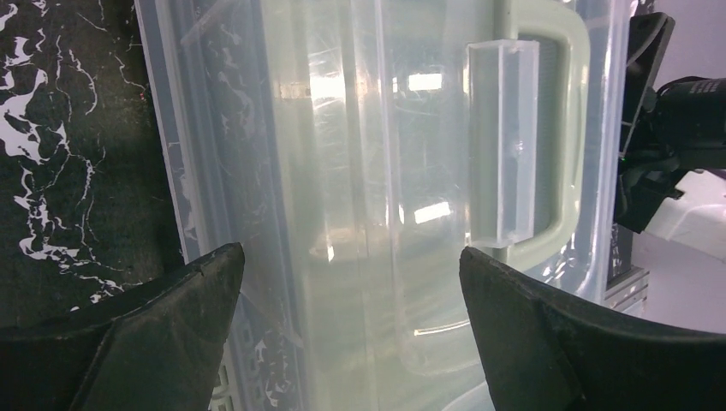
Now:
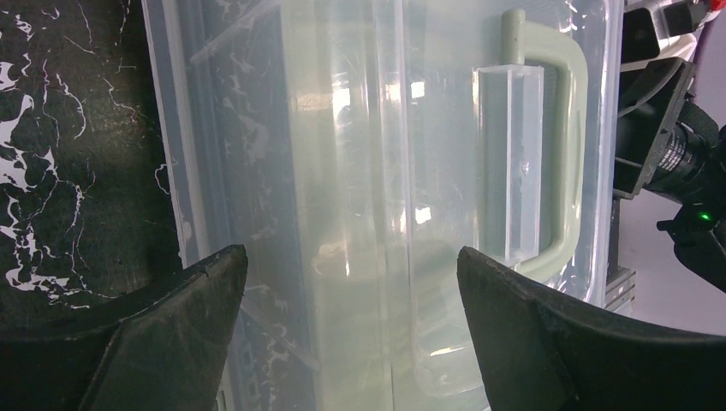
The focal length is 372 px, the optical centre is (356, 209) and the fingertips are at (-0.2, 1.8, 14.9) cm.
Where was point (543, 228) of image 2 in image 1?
[539, 208]
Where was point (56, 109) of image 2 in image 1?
[68, 84]
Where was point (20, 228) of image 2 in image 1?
[34, 199]
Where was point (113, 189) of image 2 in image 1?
[122, 165]
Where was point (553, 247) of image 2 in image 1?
[551, 229]
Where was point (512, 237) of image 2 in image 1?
[505, 218]
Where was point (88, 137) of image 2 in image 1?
[99, 113]
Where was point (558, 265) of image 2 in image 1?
[556, 246]
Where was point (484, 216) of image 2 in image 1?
[475, 197]
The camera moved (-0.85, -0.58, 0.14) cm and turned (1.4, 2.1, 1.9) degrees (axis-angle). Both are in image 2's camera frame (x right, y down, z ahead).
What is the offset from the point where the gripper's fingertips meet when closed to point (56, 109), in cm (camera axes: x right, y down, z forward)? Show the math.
Same point in image 1: (68, 84)
Lens distortion: small
Corrected for the turn = (68, 84) rotated by (-1.4, -2.1, -1.9) degrees = (44, 100)
Parallax in x = 44 - 56 = -12 px
Pixels from centre = 44 - 356 = -312 px
Depth = (focal length × move right - pixels from centre × move ahead) / parallax = (372 × (-0.85) - (-312) × 0.14) / (-12) = (-316.2 - (-43.68)) / (-12) = -272.52 / (-12) = 22.7 cm
Right of the camera ≈ -18.7 cm
Down from the camera ≈ -6.2 cm
From the fingertips = (right, down, depth) - fingertips = (-18.7, -6.2, 22.7) - (-0.2, 1.8, 14.9) = (-18.5, -8.0, 7.8) cm
Between the fingers? no
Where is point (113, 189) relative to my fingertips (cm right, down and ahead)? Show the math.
Same point in image 1: (122, 165)
Lens distortion: small
Corrected for the turn = (122, 165) rotated by (-1.4, -2.1, -1.9) degrees = (102, 181)
Parallax in x = 102 - 113 = -11 px
Pixels from centre = 102 - 356 = -254 px
Depth = (focal length × move right - pixels from centre × move ahead) / parallax = (372 × (-0.85) - (-254) × 0.14) / (-11) = (-316.2 - (-35.56)) / (-11) = -280.64 / (-11) = 25.5 cm
Right of the camera ≈ -16.9 cm
Down from the camera ≈ -1.3 cm
From the fingertips = (right, down, depth) - fingertips = (-16.9, -1.3, 25.5) - (-0.2, 1.8, 14.9) = (-16.7, -3.1, 10.6) cm
Between the fingers? no
